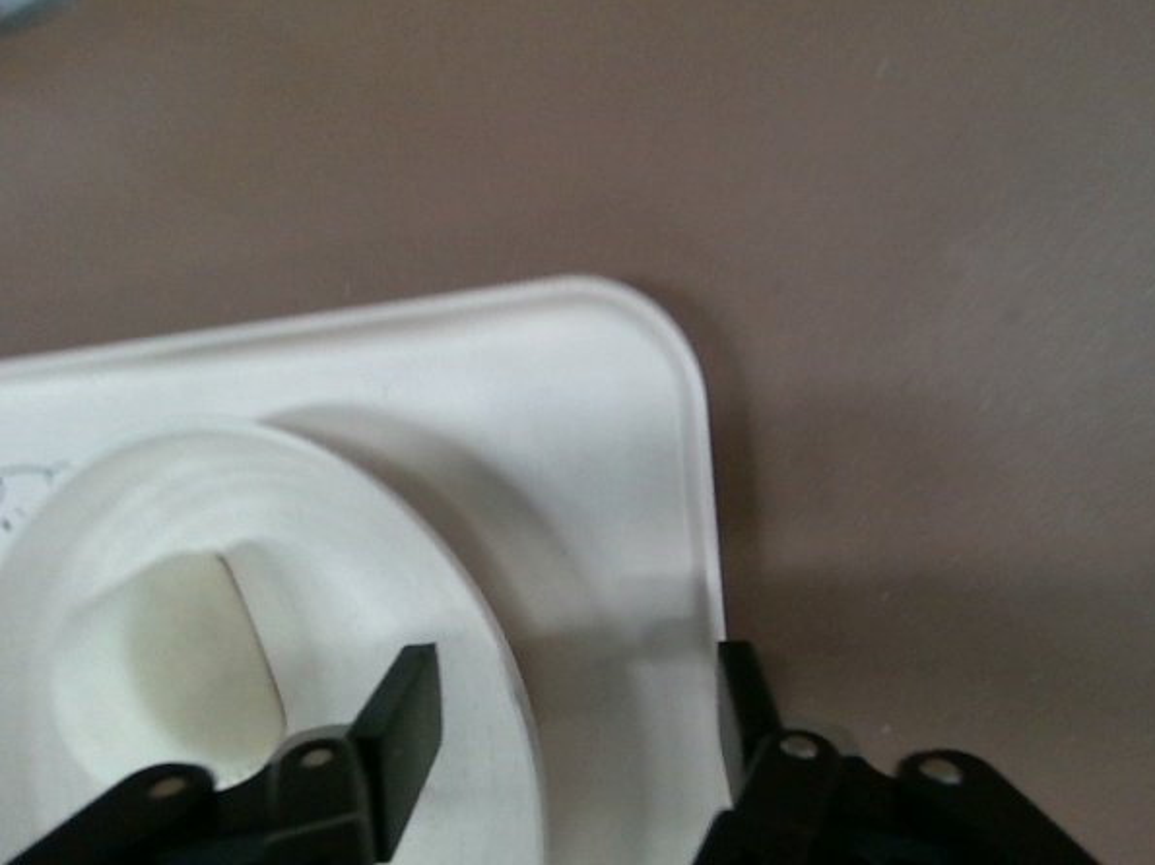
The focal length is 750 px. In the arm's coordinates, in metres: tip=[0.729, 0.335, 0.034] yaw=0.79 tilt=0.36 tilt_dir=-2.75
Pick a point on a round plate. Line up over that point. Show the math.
Round plate: pixel (214, 592)
Where the gripper would land: (619, 638)
Error right in the picture ≈ -0.118 m
Error up in the picture ≈ 0.007 m
Picture right, in the arm's axes = (cos(yaw), sin(yaw)) = (cos(0.79), sin(0.79)) = (0.704, 0.710)
Picture up, in the arm's axes = (-sin(yaw), cos(yaw)) = (-0.710, 0.704)
Move = error right × picture right + error up × picture up = -0.118 × (0.704, 0.710) + 0.007 × (-0.710, 0.704) = (-0.088, -0.079) m
Target = tip + move = (0.729, 0.335) + (-0.088, -0.079) = (0.641, 0.256) m
Length of the move = √((-0.088)² + (-0.079)²) = 0.118 m
Lined up to begin with (within 0.02 m)? 0.118 ≥ 0.02, so no
